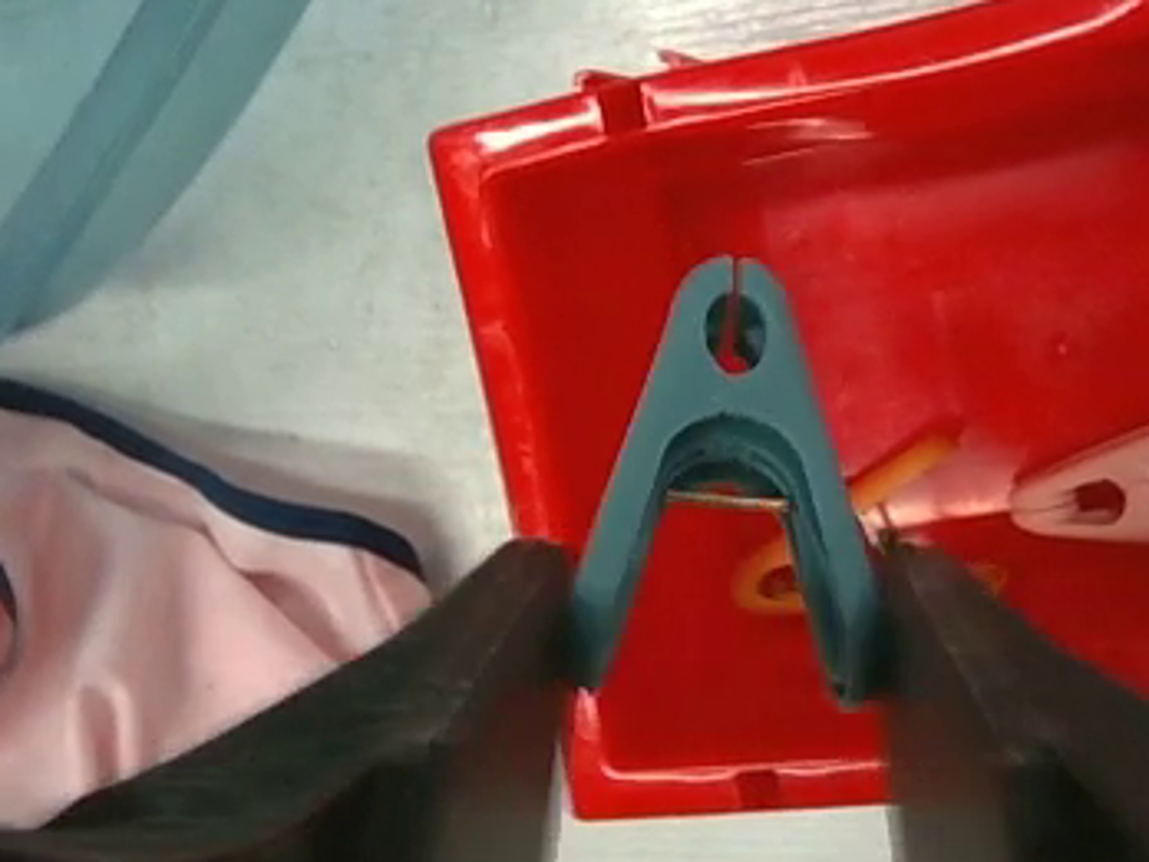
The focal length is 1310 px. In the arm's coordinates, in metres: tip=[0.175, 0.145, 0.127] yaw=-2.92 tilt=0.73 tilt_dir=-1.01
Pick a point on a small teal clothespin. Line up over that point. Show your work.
Small teal clothespin: pixel (728, 414)
Going straight down, the gripper lands at: (886, 372)
Error right in the image ~ 0.004 m
Error up in the image ~ 0.017 m, after correcting for the viewing angle (in raw pixels, the point is below the landing spot)
Image right, in the arm's axes = (cos(yaw), sin(yaw)) = (cos(-2.92), sin(-2.92)) = (-0.976, -0.220)
Image up, in the arm's axes = (-sin(yaw), cos(yaw)) = (0.220, -0.976)
Move = error right * image right + error up * image up = 0.004 * (-0.976, -0.220) + 0.017 * (0.220, -0.976) = (0.000, -0.017) m
Target = tip + move = (0.175, 0.145) + (0.000, -0.017) = (0.175, 0.128) m
Distance to move = sqrt(0.000**2 + (-0.017)**2) = 0.017 m
Lined up to begin with (within 0.02 m)? 0.017 < 0.02, so yes
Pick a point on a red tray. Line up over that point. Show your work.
Red tray: pixel (1074, 213)
Going straight down, the gripper lands at: (886, 372)
Error right in the image ~ 0.036 m
Error up in the image ~ 0.033 m
Image right, in the arm's axes = (cos(yaw), sin(yaw)) = (cos(-2.92), sin(-2.92)) = (-0.976, -0.220)
Image up, in the arm's axes = (-sin(yaw), cos(yaw)) = (0.220, -0.976)
Move = error right * image right + error up * image up = 0.036 * (-0.976, -0.220) + 0.033 * (0.220, -0.976) = (-0.028, -0.040) m
Target = tip + move = (0.175, 0.145) + (-0.028, -0.040) = (0.147, 0.105) m
Distance to move = sqrt((-0.028)**2 + (-0.040)**2) = 0.049 m
Lined up to begin with (within 0.02 m)? 0.049 >= 0.02, so no
